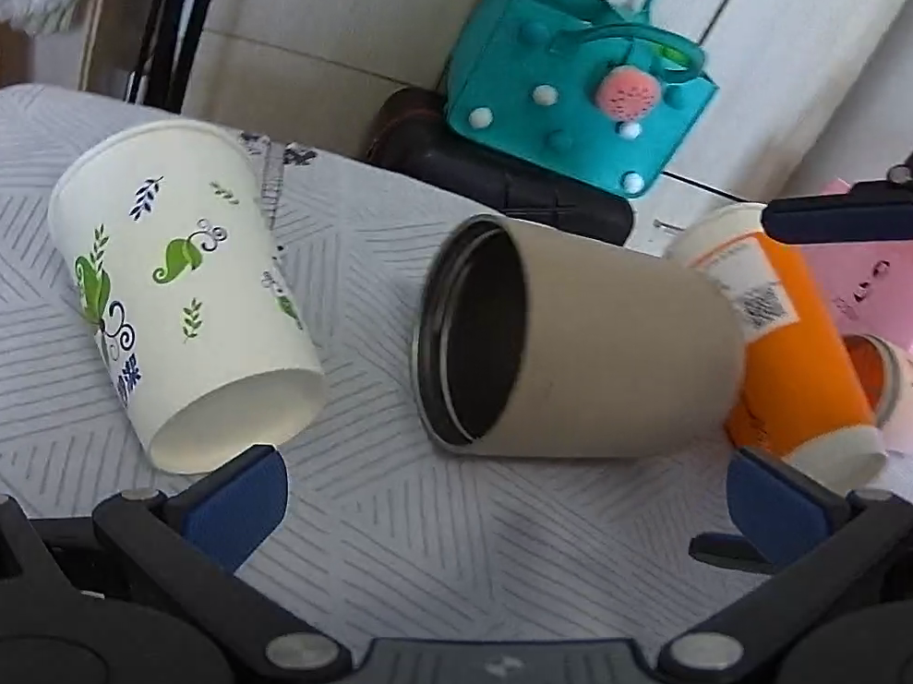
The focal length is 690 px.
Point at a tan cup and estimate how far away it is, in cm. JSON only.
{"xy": [555, 343], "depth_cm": 18.7}
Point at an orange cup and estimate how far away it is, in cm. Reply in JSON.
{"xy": [801, 406], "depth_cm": 25.9}
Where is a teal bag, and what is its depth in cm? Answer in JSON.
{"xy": [565, 81], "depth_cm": 75.6}
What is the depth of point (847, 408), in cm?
25.4
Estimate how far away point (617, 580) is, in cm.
21.1
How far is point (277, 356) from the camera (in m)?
0.15
